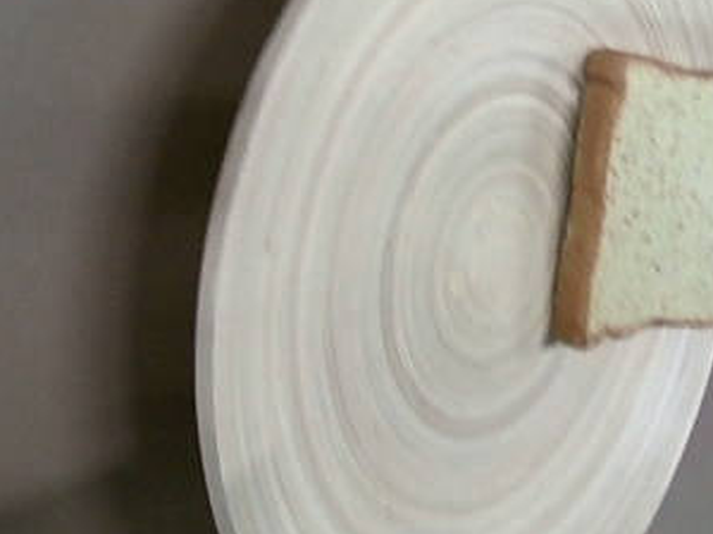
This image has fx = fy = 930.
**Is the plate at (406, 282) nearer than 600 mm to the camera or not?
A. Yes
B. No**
A

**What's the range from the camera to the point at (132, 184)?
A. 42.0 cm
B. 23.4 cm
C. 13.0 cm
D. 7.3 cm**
B

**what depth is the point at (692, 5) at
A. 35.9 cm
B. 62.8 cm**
A

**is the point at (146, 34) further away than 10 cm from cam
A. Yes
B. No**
A

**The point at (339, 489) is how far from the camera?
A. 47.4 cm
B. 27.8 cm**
B

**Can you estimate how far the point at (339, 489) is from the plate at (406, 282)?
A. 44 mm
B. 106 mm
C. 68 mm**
C

